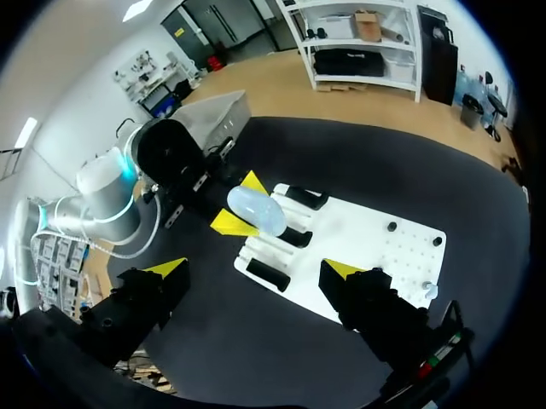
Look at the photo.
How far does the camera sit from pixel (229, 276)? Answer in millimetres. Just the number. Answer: 266
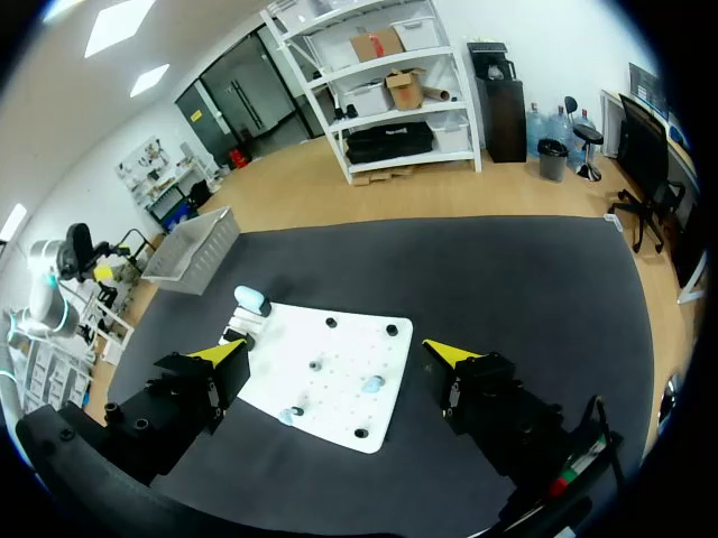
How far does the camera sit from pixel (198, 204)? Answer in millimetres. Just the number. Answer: 3638
